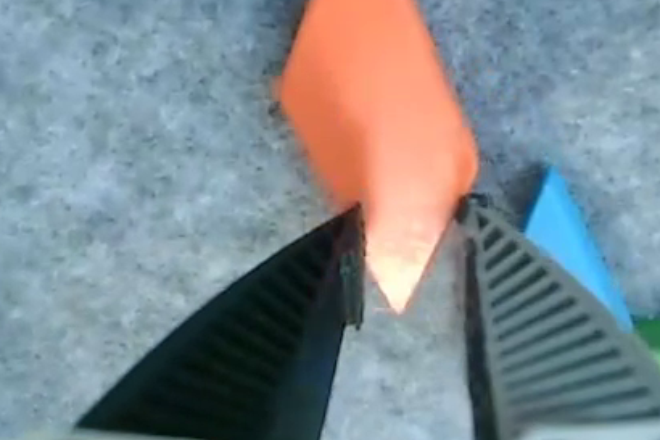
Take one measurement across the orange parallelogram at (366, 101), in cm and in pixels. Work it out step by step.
Actual size: about 2.6 cm
Opposite edges: (295, 132), (442, 69)
Apparent size = sqrt((442 - 295)^2 + (132 - 69)^2) = 160 px
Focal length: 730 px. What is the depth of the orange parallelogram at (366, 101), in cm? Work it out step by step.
Depth = focal length * actual size / apparent size = 730 * 2.6 / 160 = 11.9 cm
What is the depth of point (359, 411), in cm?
15.4
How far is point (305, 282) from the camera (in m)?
0.11
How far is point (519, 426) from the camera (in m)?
0.08
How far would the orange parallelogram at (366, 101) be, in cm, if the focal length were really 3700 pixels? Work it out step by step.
Depth = focal length * actual size / apparent size = 3700 * 2.6 / 160 = 60.1 cm
